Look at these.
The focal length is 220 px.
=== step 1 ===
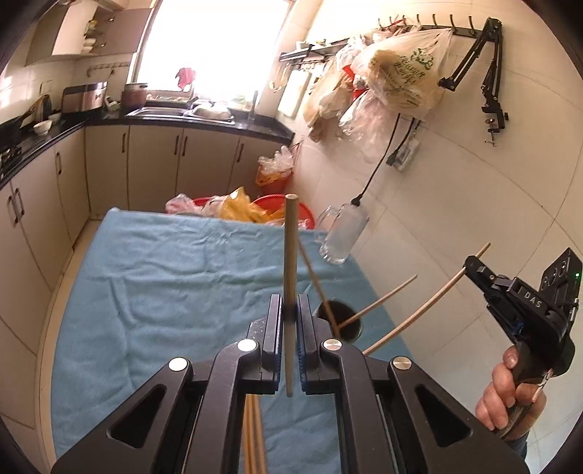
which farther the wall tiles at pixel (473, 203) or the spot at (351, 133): the spot at (351, 133)
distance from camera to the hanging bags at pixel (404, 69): 38.5 centimeters
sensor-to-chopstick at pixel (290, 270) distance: 10.8 centimeters
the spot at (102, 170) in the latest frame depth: 104.7 centimeters
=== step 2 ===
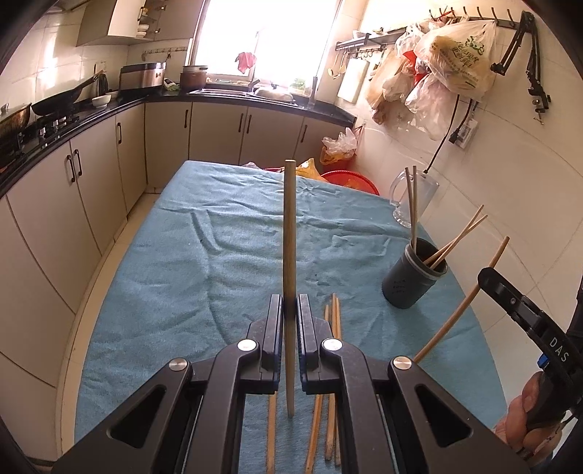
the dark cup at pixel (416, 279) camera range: 30.1 centimeters
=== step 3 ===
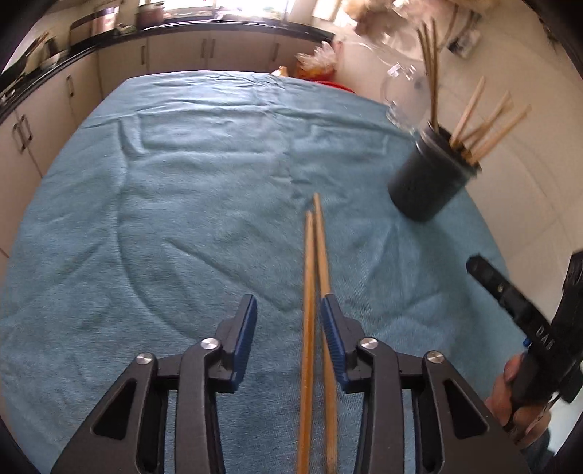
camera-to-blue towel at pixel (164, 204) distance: 16.1 centimeters
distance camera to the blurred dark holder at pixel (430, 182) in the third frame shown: 19.4 centimeters
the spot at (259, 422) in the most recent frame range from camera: 10.0 centimeters
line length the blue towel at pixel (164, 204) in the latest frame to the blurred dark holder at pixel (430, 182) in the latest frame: 25.3 centimeters
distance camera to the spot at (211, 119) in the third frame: 24.1 centimeters
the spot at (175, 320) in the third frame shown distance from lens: 12.0 centimeters
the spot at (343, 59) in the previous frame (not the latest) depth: 130.7 centimeters
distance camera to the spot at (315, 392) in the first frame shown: 6.6 centimeters
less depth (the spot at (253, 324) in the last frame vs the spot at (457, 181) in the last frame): the spot at (253, 324) in the last frame
